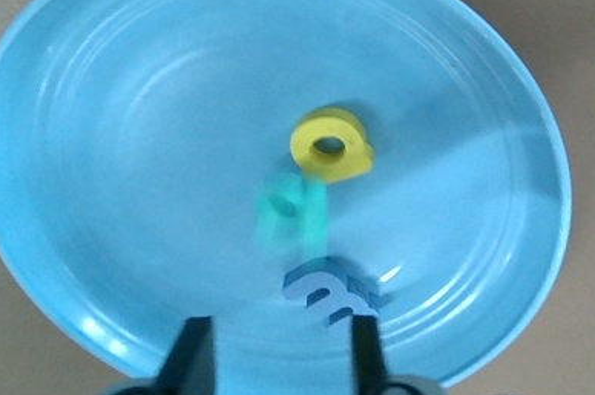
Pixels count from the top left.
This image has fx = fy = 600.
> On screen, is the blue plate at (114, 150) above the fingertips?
yes
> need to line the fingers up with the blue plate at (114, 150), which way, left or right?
left
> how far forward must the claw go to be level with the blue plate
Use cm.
4.9 cm
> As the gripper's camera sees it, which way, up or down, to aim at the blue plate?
up
